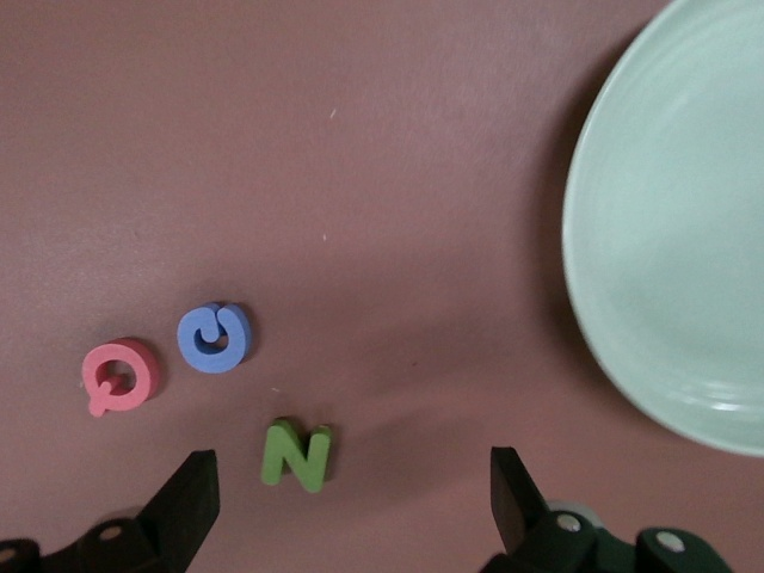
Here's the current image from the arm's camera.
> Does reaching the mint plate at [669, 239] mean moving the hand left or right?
right
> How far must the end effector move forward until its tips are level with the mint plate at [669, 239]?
4.2 centimetres
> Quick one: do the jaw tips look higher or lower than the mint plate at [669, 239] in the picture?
lower
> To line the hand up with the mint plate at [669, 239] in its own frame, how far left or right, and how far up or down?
right by 13.4 centimetres, then up by 7.6 centimetres
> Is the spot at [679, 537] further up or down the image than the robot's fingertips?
down
